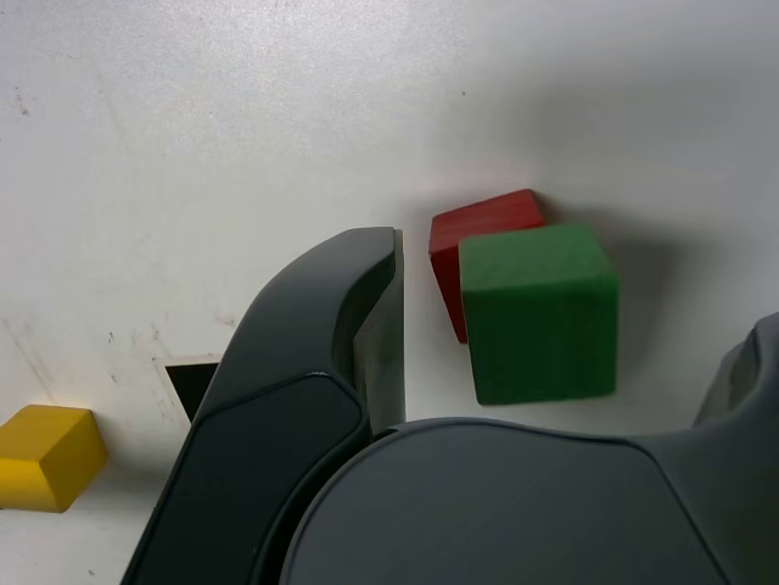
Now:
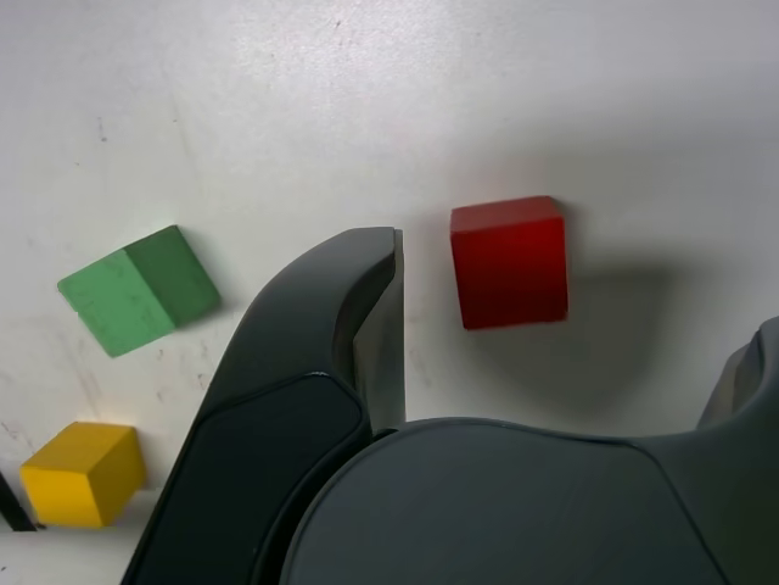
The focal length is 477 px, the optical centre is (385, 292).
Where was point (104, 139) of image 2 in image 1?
[24, 112]
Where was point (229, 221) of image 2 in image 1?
[169, 201]
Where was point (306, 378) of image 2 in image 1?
on the gripper
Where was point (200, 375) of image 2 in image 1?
[153, 358]
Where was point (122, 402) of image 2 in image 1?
[76, 386]
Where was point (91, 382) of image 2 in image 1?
[42, 366]
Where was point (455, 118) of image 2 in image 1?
[405, 91]
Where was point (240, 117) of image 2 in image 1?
[172, 89]
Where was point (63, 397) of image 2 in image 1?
[15, 381]
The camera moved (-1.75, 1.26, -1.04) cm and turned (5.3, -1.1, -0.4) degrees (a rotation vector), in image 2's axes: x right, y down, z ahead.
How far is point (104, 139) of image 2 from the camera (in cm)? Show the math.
In image 1: (24, 112)
Lens distortion: small
Without the rotation = (24, 112) rotated by (-5.3, 1.1, 0.4) degrees = (50, 161)
Parallax in x = 50 - 104 = -54 px
Pixels from centre = 50 - 385 = -335 px
Depth = (focal length · move right - pixels from centre · move ahead) / parallax = (477 · (-1.75) - (-335) · (-1.04)) / (-54) = (-834.75 - 348.4) / (-54) = -1183.15 / (-54) = 21.9 cm
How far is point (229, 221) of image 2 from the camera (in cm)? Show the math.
In image 1: (169, 201)
Lens distortion: small
Without the rotation = (169, 201) rotated by (-5.3, 1.1, 0.4) degrees = (183, 245)
Parallax in x = 183 - 229 = -46 px
Pixels from centre = 183 - 385 = -202 px
Depth = (focal length · move right - pixels from centre · move ahead) / parallax = (477 · (-1.75) - (-202) · (-1.04)) / (-46) = (-834.75 - 210.08) / (-46) = -1044.83 / (-46) = 22.7 cm
